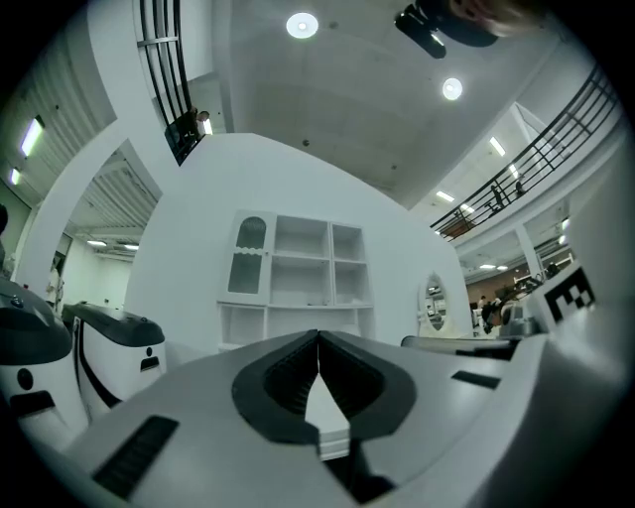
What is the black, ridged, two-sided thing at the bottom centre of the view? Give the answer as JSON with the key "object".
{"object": "gripper jaws"}

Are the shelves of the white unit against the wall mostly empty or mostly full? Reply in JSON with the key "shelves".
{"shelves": "mostly empty"}

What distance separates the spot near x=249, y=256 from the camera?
0.89 m

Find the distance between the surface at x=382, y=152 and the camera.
4.05 m

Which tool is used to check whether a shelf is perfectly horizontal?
A spirit level

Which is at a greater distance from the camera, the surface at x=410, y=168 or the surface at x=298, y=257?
the surface at x=410, y=168

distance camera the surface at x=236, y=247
0.88 m

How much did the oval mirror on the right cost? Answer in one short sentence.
The photo can't show what the mirror cost.

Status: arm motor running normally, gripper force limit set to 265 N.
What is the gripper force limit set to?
265 N

